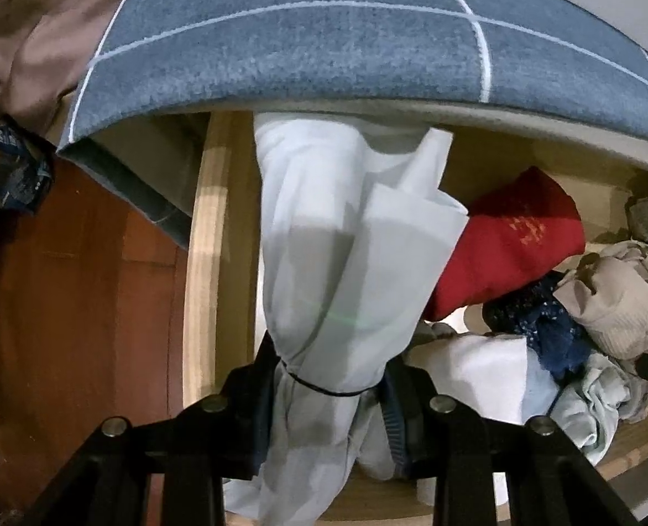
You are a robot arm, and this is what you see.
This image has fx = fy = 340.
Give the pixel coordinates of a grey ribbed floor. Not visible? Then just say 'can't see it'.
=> can't see it
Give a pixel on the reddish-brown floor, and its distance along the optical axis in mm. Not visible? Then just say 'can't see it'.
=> column 84, row 298, 538 mm
